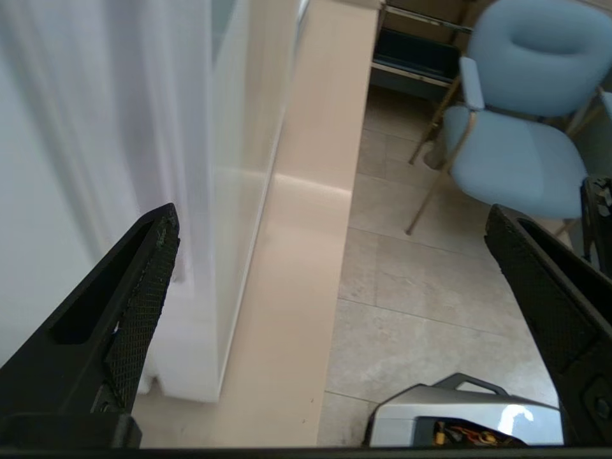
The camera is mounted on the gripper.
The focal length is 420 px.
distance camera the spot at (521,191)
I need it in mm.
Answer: Roughly 1386 mm
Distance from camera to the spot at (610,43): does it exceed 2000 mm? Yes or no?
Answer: No
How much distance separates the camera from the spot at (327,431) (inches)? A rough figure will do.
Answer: Roughly 45 in
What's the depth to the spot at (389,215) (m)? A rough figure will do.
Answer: Roughly 1.74 m
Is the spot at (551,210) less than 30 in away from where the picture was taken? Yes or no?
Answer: No
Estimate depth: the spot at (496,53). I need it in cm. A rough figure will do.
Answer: Roughly 150 cm
